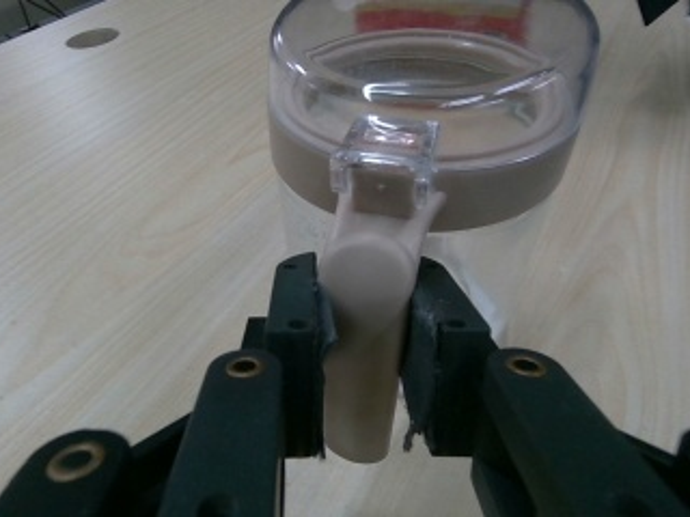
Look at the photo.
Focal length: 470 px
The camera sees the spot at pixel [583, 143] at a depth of 10.5 in.
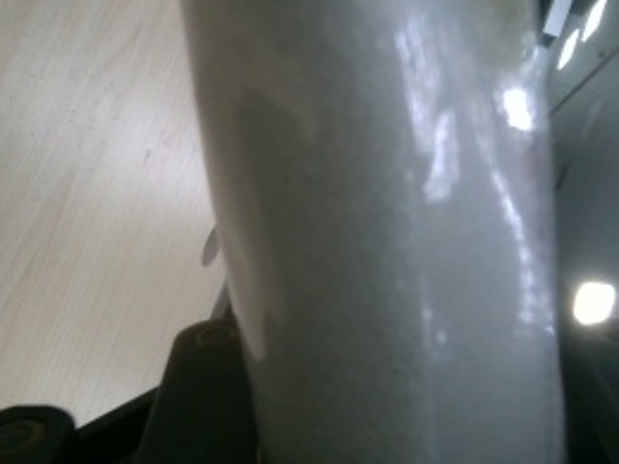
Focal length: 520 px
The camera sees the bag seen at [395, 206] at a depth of 2.2 in.
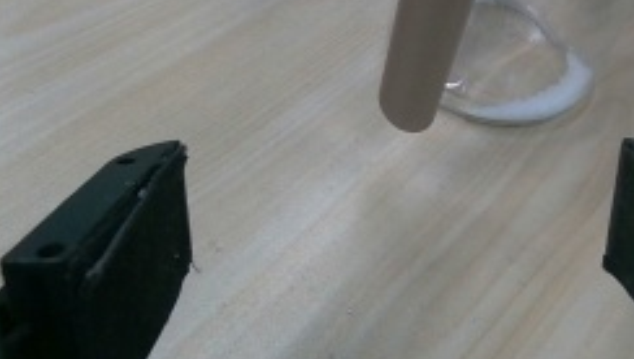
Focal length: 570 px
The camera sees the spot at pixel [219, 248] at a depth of 6.3 in.
